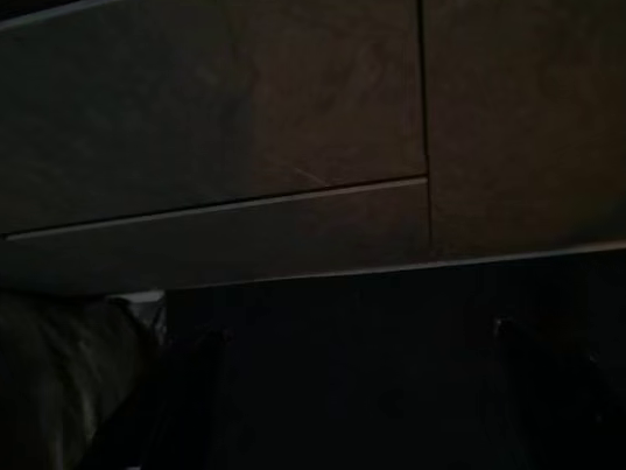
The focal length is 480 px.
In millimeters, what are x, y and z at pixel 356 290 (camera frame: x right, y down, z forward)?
(73, 94, 786)

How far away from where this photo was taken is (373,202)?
460 mm

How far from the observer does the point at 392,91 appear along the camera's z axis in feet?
1.02

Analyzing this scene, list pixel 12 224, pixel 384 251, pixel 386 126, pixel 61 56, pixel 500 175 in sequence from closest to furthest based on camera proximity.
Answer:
1. pixel 61 56
2. pixel 386 126
3. pixel 500 175
4. pixel 12 224
5. pixel 384 251

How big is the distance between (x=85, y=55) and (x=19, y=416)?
535 mm

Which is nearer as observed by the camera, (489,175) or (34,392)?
(489,175)

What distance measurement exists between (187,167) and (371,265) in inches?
13.82

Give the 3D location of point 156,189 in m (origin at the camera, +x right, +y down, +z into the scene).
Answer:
(-0.143, -0.041, 0.438)

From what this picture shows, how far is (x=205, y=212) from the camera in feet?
1.59

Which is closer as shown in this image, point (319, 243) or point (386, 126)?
point (386, 126)

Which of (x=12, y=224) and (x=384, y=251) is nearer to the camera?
(x=12, y=224)

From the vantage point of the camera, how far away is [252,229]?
1.728 feet

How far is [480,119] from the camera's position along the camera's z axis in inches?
13.31

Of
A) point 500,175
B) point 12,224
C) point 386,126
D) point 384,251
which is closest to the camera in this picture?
point 386,126

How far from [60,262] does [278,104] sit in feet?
1.48

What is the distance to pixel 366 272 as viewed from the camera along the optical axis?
780 mm

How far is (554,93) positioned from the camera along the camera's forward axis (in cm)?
31.1

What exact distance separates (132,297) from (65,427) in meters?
0.24

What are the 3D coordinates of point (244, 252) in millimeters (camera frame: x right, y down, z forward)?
(-87, 22, 602)

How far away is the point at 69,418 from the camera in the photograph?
66.7 centimetres

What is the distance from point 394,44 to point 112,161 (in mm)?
248

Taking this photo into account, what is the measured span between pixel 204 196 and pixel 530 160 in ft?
0.96

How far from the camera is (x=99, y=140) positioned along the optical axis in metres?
0.36
